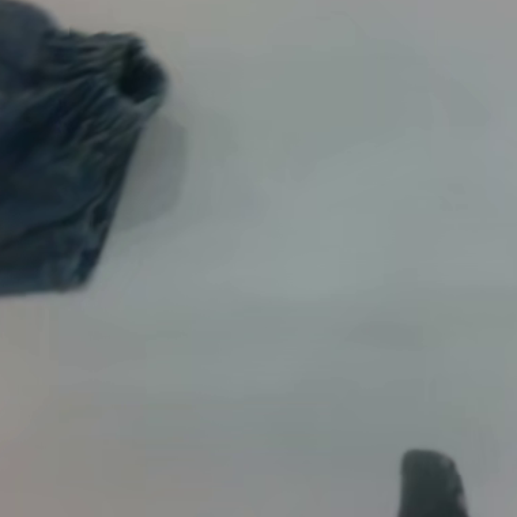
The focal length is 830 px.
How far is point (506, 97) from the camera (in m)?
0.532
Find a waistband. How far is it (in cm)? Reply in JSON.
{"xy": [101, 89], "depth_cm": 42.2}
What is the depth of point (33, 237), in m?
0.452
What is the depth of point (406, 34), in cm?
56.4
